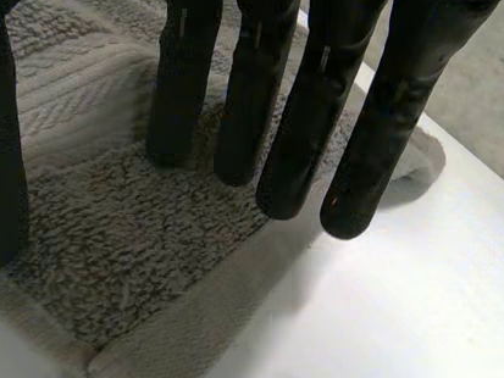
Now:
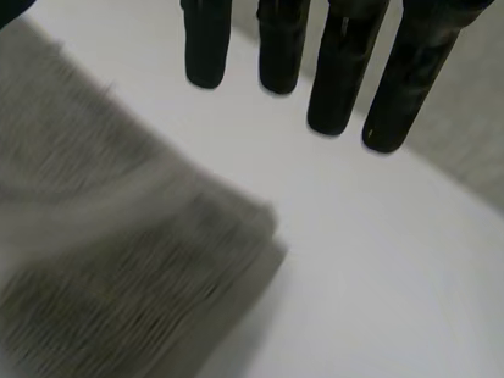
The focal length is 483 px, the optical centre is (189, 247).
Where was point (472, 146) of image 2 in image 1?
out of view
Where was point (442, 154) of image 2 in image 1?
out of view
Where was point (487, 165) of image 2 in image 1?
out of view
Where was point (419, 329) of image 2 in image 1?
out of view
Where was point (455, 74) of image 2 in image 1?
out of view
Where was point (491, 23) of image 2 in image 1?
out of view
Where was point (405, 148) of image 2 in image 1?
out of view
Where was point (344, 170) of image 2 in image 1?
[496, 242]
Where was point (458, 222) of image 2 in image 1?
out of view
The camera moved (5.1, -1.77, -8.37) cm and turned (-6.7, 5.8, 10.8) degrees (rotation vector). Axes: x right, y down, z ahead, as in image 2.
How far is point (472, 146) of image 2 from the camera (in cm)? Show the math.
Same point in image 1: out of view, so can't triangulate
Depth ≈ 59.0 cm
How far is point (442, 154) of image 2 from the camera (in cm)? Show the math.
Same point in image 1: out of view, so can't triangulate
Depth ≈ 60.8 cm
